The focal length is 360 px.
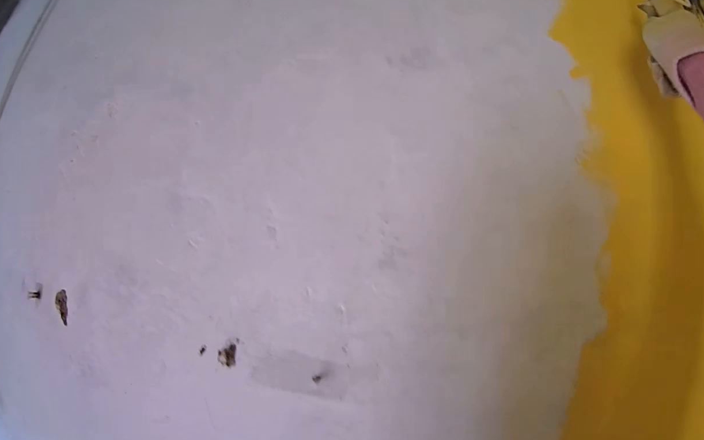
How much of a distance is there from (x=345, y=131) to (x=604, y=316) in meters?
0.26

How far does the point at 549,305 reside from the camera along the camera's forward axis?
24.1 centimetres

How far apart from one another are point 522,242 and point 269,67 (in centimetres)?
24.9

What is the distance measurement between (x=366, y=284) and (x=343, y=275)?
1.8 cm

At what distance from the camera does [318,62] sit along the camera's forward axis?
275mm

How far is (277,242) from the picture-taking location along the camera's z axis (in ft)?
0.83

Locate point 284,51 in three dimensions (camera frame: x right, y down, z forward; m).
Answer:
(-0.064, -0.143, 0.276)

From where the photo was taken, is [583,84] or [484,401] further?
[583,84]

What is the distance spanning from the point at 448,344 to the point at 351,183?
0.14 meters

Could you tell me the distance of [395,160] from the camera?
0.26 metres

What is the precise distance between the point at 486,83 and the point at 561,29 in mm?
127

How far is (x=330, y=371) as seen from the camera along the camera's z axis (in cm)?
23.9

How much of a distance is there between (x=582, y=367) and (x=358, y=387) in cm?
18.7

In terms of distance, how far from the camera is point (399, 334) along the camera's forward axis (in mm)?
243

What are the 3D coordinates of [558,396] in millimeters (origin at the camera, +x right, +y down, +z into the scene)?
(163, 146, 227)

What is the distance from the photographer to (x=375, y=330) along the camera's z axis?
0.24 meters

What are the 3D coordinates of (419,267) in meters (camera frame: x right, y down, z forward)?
(0.048, 0.034, 0.249)

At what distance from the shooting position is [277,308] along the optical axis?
248 millimetres

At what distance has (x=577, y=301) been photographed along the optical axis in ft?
0.79

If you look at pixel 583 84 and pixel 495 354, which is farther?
pixel 583 84
